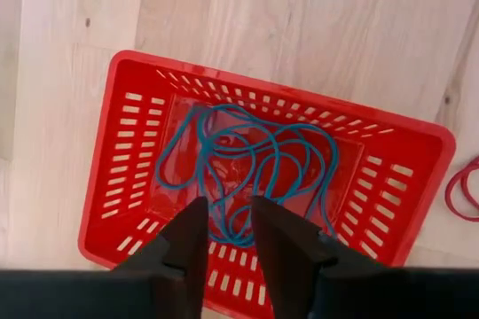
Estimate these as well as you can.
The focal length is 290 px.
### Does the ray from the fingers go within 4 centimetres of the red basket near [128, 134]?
No

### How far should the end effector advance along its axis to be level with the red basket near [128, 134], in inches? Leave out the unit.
2.4

